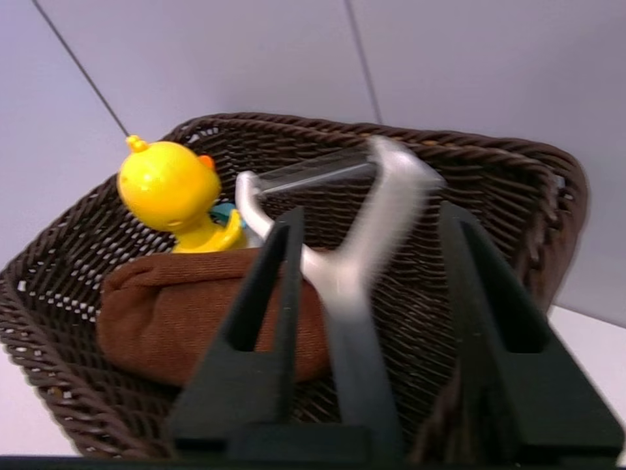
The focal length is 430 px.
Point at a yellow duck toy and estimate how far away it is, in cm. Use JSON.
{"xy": [173, 192], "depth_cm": 25.7}
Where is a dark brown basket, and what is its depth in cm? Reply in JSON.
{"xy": [499, 196], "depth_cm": 19.1}
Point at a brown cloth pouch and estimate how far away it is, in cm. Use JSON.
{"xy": [173, 320], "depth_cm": 20.7}
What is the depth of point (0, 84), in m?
0.415
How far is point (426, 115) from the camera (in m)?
0.215
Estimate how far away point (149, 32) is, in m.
0.329
